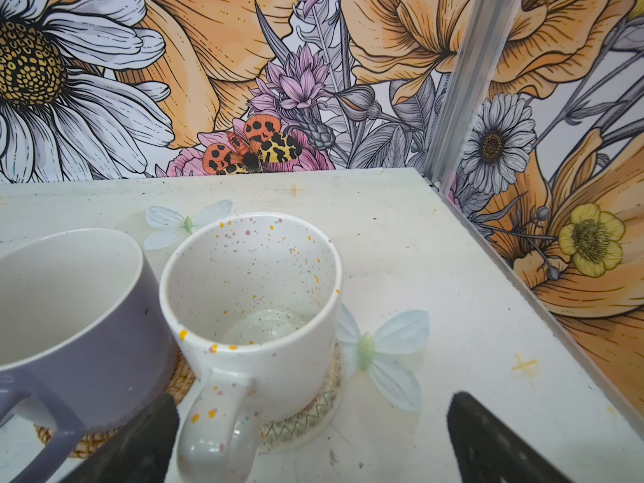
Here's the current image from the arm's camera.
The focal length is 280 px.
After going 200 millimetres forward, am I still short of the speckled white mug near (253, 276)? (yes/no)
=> No.
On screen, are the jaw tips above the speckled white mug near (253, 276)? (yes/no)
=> No.
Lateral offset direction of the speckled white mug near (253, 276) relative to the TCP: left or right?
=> Left.
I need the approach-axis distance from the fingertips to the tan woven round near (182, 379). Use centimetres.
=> ~7.4 centimetres.
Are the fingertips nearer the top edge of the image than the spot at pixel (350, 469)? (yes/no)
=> Yes.
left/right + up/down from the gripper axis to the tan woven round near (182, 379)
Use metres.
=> Left by 0.095 metres and down by 0.078 metres.
